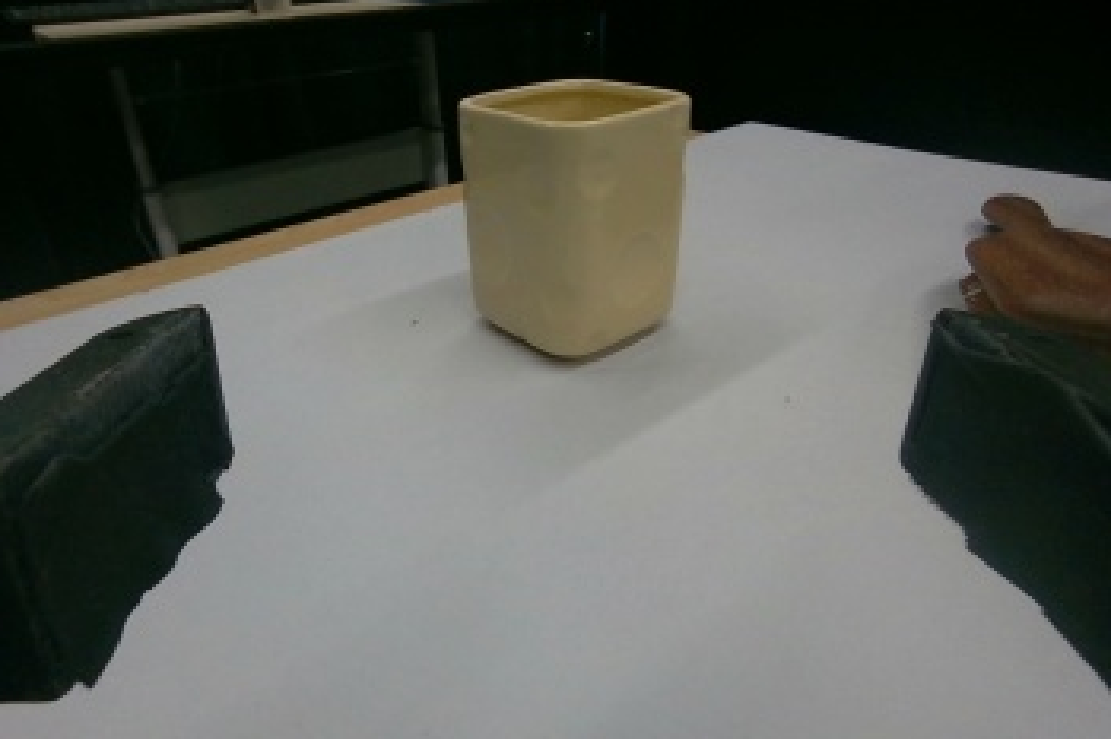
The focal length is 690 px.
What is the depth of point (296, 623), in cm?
19.8
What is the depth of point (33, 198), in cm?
140.7
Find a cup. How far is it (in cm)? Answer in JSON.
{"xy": [576, 217], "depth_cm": 27.6}
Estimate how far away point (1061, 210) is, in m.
0.46
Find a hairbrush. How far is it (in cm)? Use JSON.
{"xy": [1071, 280], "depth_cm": 27.8}
